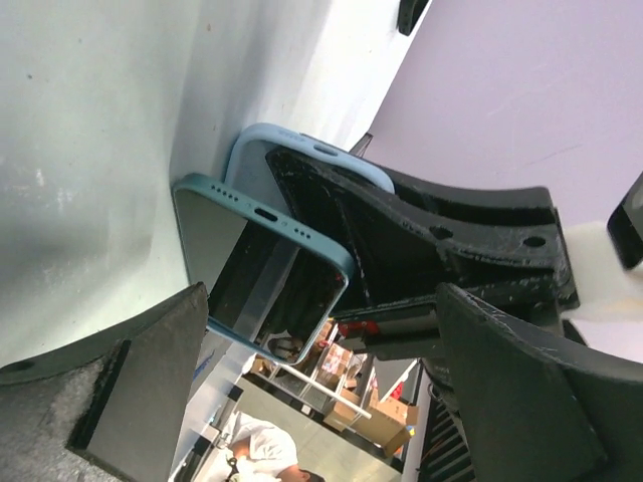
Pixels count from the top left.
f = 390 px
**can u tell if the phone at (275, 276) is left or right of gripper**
Left.

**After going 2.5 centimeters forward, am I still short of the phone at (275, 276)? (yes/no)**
No.

